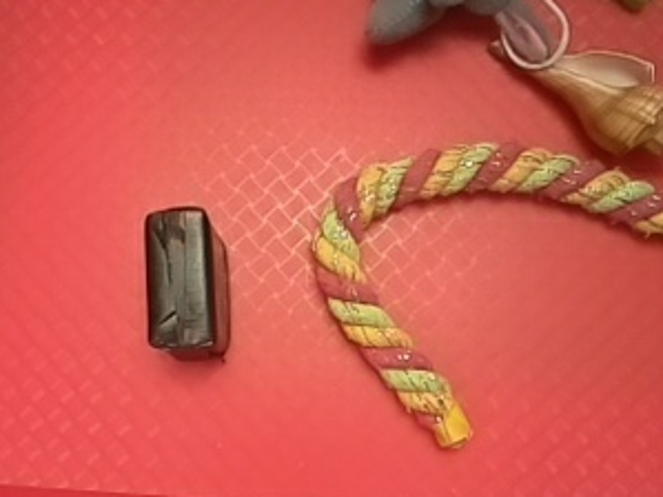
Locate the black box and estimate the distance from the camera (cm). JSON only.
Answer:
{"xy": [185, 278], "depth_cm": 25.0}

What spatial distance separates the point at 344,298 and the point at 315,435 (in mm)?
56

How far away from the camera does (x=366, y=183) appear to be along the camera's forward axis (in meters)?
0.285

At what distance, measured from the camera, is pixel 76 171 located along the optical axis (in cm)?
29.8

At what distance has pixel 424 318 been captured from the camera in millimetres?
294

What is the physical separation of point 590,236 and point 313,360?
0.122 m

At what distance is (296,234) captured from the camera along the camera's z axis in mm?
299

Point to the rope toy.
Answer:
(366, 313)

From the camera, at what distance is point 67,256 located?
0.291m

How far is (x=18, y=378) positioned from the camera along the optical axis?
0.919 feet

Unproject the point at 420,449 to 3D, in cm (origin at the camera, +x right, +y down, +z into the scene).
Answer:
(3.5, 7.8, 28.5)

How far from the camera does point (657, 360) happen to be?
297mm

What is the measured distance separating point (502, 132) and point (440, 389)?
4.34 inches

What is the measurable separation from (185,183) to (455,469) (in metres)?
0.158

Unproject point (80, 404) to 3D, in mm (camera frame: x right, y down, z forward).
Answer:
(-99, 61, 280)

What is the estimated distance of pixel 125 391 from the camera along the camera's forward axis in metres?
0.282
